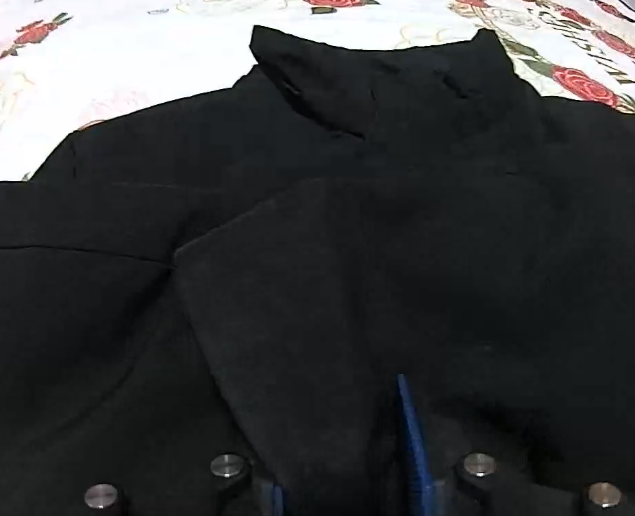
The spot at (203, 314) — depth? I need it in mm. Maybe 144 mm.
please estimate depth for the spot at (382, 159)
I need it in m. The camera is 0.234 m from the spot at (382, 159).
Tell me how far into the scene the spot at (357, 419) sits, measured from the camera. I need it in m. It's about 0.110 m away.
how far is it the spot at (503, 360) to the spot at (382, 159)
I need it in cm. Approximately 14.1 cm.
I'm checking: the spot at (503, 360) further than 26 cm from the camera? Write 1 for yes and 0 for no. 0
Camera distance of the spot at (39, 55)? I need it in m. Depth: 0.455 m.
